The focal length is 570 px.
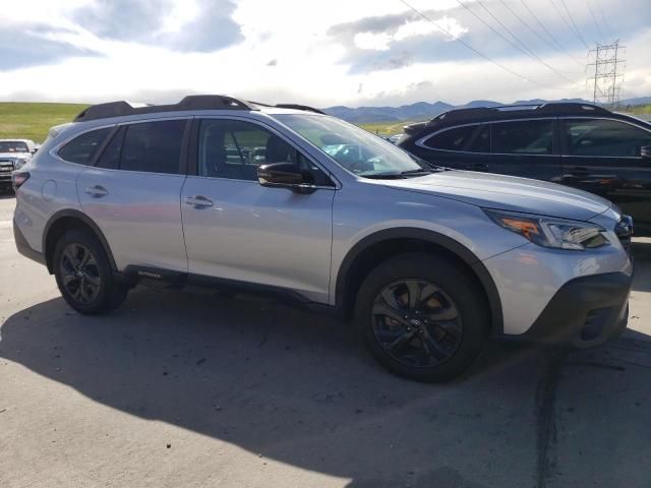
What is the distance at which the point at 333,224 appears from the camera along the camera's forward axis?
3.60 metres

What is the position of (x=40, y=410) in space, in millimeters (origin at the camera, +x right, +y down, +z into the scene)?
(-1707, 995, 3389)

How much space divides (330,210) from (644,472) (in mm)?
2163

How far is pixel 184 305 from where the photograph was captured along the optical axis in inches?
209

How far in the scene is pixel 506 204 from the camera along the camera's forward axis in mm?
3248

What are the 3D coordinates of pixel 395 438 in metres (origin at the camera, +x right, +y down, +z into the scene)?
(0.36, 1.02, 2.96)

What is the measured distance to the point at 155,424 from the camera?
3182mm

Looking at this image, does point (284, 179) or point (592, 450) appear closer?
point (592, 450)

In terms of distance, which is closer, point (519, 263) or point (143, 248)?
point (519, 263)

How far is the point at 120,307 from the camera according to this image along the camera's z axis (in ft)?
17.3

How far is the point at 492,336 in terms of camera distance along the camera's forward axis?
328 centimetres

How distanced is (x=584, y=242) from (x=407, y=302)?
106 cm

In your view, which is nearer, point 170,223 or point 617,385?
point 617,385

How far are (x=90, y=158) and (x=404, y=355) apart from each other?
10.5ft

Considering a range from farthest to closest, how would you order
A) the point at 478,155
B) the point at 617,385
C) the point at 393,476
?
1. the point at 478,155
2. the point at 617,385
3. the point at 393,476

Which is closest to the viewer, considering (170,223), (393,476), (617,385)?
(393,476)

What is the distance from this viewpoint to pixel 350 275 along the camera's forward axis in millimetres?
3641

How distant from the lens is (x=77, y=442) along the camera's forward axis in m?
3.02

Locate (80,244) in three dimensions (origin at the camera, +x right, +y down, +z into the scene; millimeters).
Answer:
(-2095, 4, 4852)

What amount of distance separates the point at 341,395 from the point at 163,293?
9.37 feet

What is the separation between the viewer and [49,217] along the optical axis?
4.97 meters

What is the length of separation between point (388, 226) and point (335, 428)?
1.21m

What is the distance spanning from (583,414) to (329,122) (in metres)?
2.80
